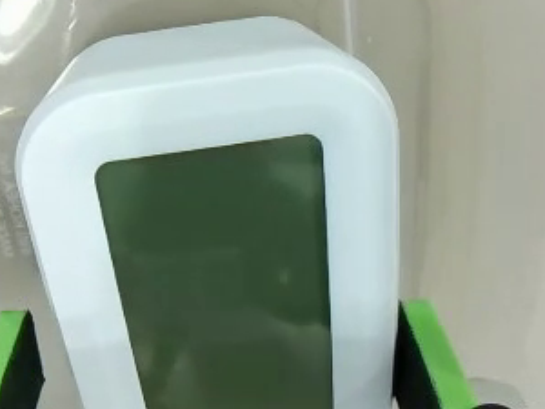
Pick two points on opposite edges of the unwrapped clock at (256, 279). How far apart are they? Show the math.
Real span ≈ 6.5 cm
Edge pixels: (44, 279), (396, 279)
Span in the image = 396 - 44 = 352 px
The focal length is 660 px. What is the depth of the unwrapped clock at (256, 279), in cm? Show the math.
Distance = focal length × real span / span in the image = 660 × 6.5 / 352 = 12.2 cm
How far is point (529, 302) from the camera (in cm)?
18.9
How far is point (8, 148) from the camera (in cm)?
16.1
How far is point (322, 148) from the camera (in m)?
0.107
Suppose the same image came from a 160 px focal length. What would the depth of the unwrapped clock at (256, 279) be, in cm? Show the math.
Distance = focal length × real span / span in the image = 160 × 6.5 / 352 = 3.0 cm
